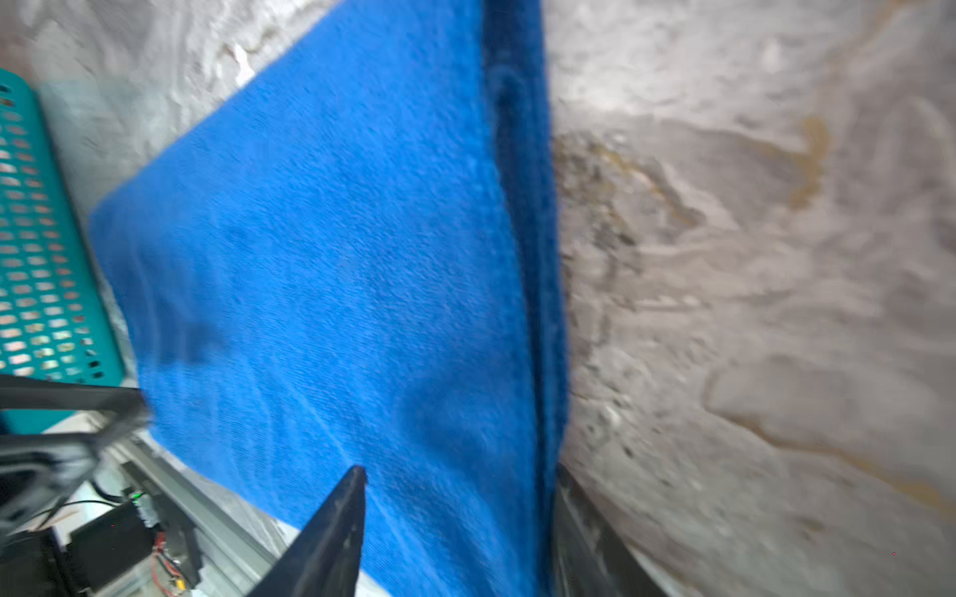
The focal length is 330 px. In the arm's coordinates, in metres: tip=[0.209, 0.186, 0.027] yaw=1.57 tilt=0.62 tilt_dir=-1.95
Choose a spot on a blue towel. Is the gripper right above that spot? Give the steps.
Blue towel: pixel (326, 251)
Going straight down, the gripper lands at: (463, 471)
Gap right in the picture ≈ -0.048 m
Gap up in the picture ≈ 0.058 m
Picture right, in the arm's axes = (cos(yaw), sin(yaw)) = (cos(1.57), sin(1.57)) = (0.001, 1.000)
Picture up, in the arm's axes = (-sin(yaw), cos(yaw)) = (-1.000, 0.001)
Move = gap right * picture right + gap up * picture up = -0.048 * (0.001, 1.000) + 0.058 * (-1.000, 0.001) = (-0.058, -0.048) m
Goal = tip + move = (0.209, 0.186) + (-0.058, -0.048) = (0.151, 0.138) m
Length of the move = sqrt((-0.058)^2 + (-0.048)^2) = 0.075 m
Lined up (within 0.02 m)? 0.075 >= 0.02, so no
